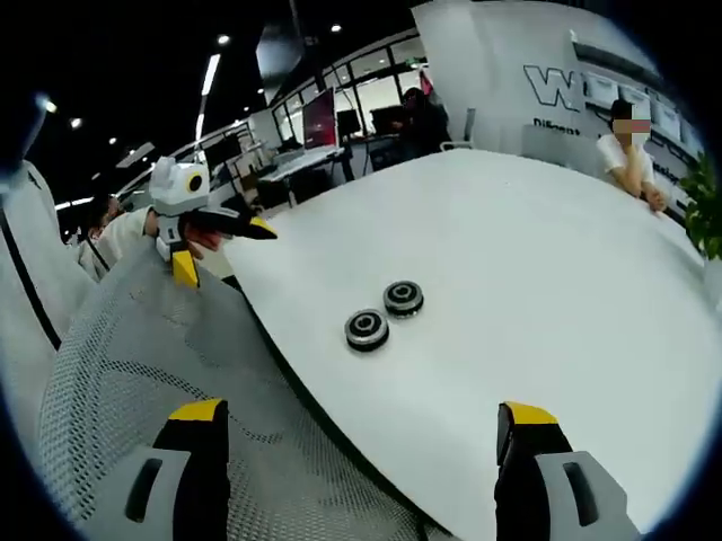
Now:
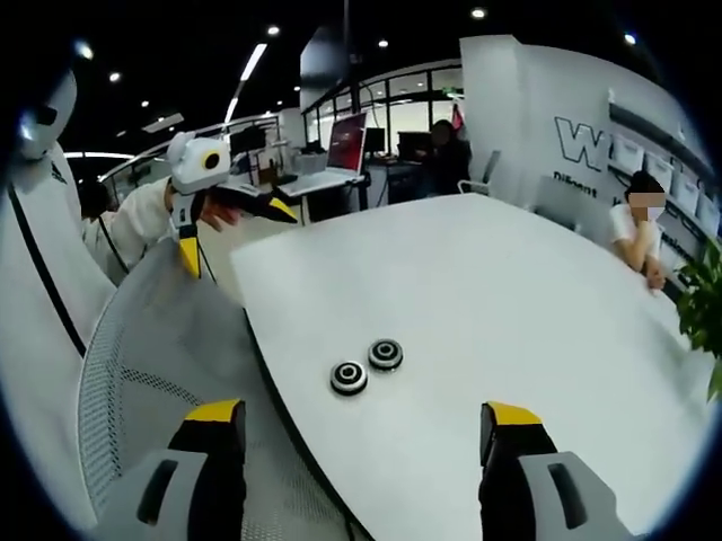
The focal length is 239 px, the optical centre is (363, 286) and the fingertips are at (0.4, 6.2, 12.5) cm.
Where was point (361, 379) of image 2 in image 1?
[380, 329]
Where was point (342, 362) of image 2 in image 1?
[356, 313]
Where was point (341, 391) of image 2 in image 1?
[359, 346]
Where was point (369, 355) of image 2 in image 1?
[385, 300]
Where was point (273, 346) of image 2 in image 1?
[277, 322]
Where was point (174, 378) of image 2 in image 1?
[161, 365]
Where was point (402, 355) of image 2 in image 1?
[422, 295]
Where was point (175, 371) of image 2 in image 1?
[162, 358]
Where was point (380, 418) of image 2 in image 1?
[405, 372]
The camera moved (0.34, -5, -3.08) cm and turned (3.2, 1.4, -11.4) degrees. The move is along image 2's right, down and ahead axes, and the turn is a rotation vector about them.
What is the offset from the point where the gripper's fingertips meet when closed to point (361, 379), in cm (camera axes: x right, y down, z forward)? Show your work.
Match in image 1: (380, 329)
Lens distortion: too large to triangulate
Depth by eye ≈ 25.4 cm
Right of the camera ≈ -0.2 cm
Down from the camera ≈ 10.5 cm
Offset = (right, down, depth) - fingertips = (-0.2, 10.5, 25.4) - (0.4, 6.2, 12.5) = (-0.6, 4.3, 12.9) cm
Is that point where the fingertips would close? no
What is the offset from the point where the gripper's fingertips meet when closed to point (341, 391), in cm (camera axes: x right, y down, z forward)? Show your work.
Match in image 1: (359, 346)
Lens distortion: too large to triangulate
Depth by eye ≈ 25.1 cm
Right of the camera ≈ -2.5 cm
Down from the camera ≈ 11.9 cm
Offset = (right, down, depth) - fingertips = (-2.5, 11.9, 25.1) - (0.4, 6.2, 12.5) = (-2.9, 5.7, 12.6) cm
Is that point where the fingertips would close? no
